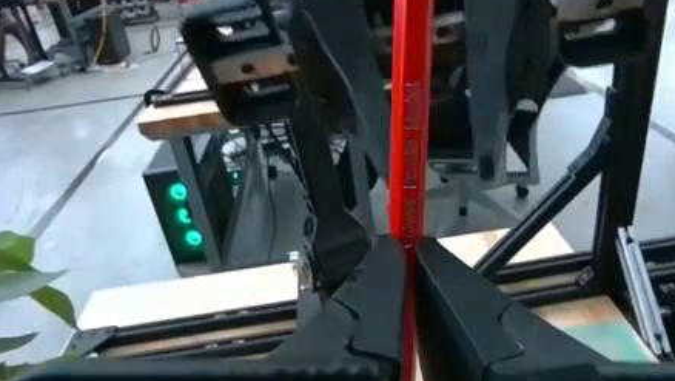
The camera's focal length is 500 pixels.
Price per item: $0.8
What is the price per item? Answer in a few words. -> $0.8 per item
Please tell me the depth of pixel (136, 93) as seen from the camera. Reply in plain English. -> Somewhere near 512 centimeters.
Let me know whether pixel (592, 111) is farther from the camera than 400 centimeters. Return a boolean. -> false
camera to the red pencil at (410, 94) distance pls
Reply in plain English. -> Maybe 10 centimeters.
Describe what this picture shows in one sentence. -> A black robot gripper holds a long red stick-like object upright in a workshop, with wooden-topped tables, black metal framing, a computer with green glowing fans and some green leaves in view.
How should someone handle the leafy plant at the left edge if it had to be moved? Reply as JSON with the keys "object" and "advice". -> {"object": "leafy plant", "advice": "Move it gently and avoid pulling or pinching the leaves, since they can tear or bend."}
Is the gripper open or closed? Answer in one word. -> Closed
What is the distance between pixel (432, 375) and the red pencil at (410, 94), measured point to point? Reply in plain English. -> 5 centimeters or so.
